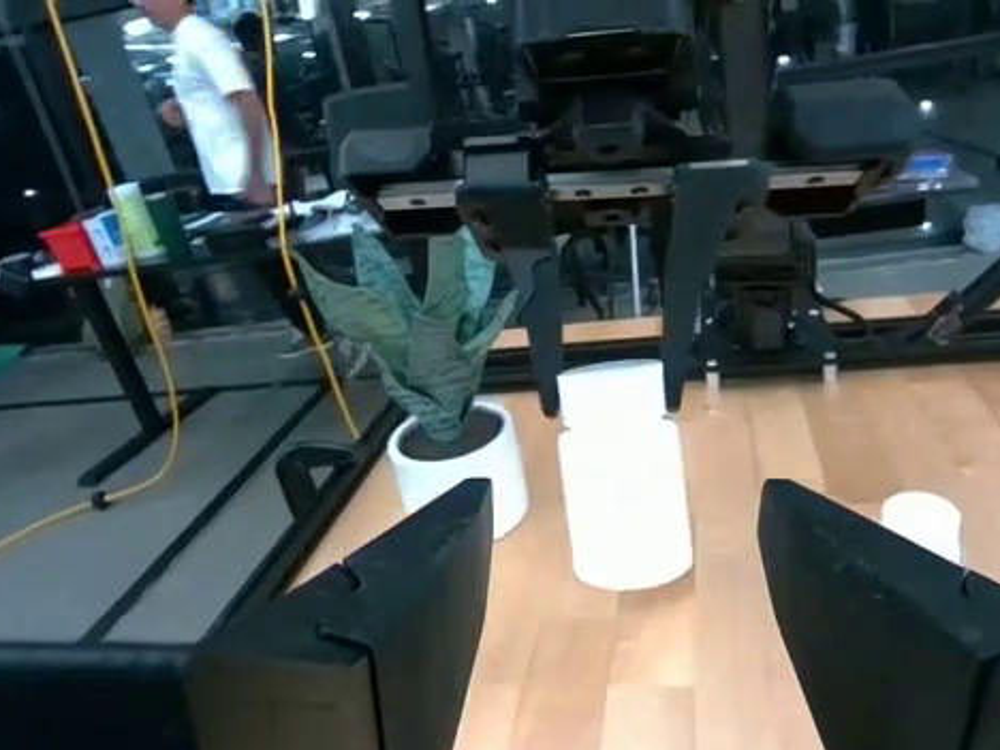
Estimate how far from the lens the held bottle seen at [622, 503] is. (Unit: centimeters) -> 21.9 cm.
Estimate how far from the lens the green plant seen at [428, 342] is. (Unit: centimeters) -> 43.1 cm.
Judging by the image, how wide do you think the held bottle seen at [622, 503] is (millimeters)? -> 39 mm.
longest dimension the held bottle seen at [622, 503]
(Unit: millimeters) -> 73 mm.
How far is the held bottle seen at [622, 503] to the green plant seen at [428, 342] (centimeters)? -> 24.2 cm.
